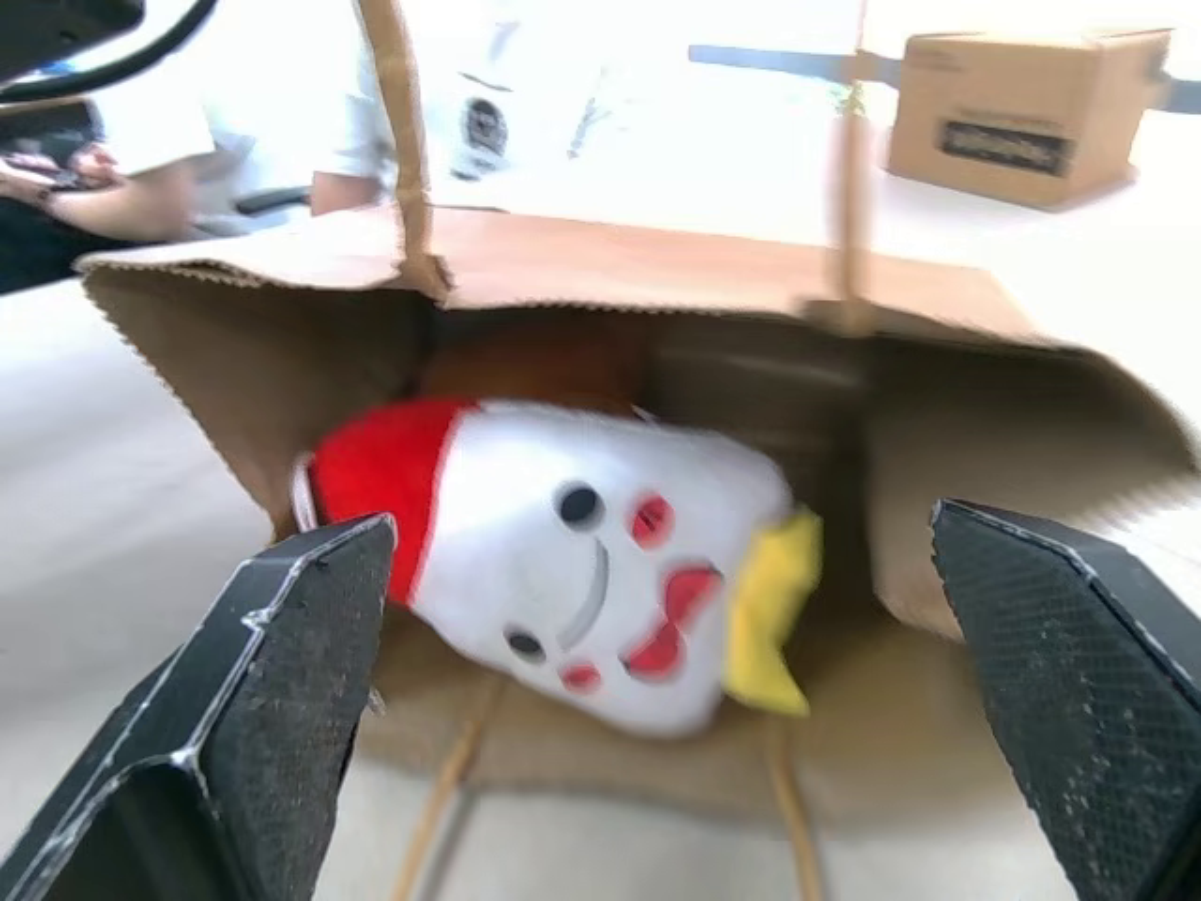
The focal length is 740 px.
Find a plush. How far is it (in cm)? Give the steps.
Location: (620, 558)
Edge pixels: (489, 664), (677, 428)
Apparent size = √((677 − 489)² + (664 − 428)²) = 302 px
Physical size ≈ 6.8 cm
Distance = focal length × physical size ÷ apparent size = 740 × 6.8 ÷ 302 = 16.7 cm
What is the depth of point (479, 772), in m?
0.175
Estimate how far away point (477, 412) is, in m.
0.173
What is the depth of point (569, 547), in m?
0.154
